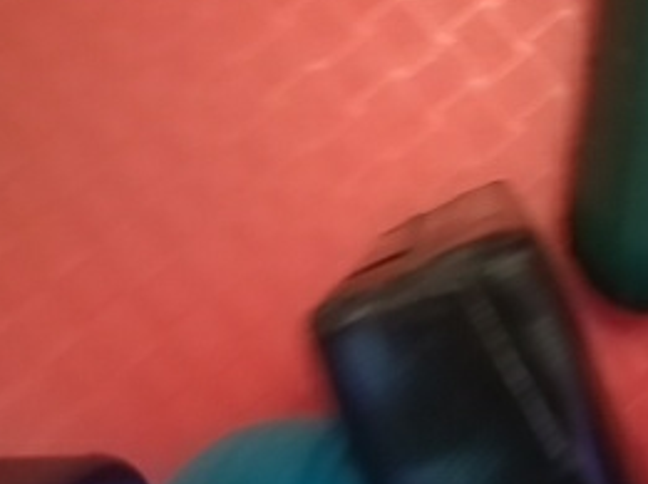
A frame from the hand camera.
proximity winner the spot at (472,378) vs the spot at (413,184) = spot at (472,378)
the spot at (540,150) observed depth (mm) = 118
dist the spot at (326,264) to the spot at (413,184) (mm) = 17
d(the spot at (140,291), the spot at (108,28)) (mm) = 39
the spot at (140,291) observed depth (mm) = 125
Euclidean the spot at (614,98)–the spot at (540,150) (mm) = 15
